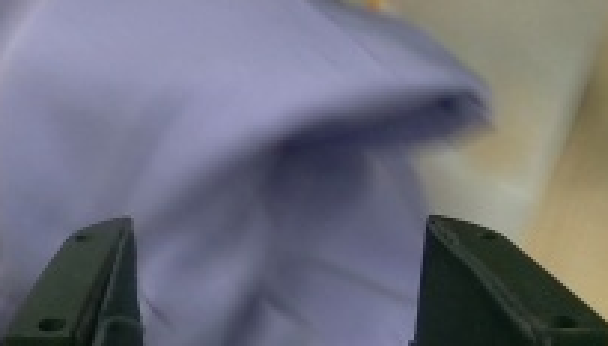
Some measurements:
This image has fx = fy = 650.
further back: the surface at 248,308 or the surface at 603,249:
The surface at 603,249
depth at the surface at 555,120:
0.288 meters
3D dist the surface at 225,305 to the surface at 248,308:
0.008 meters
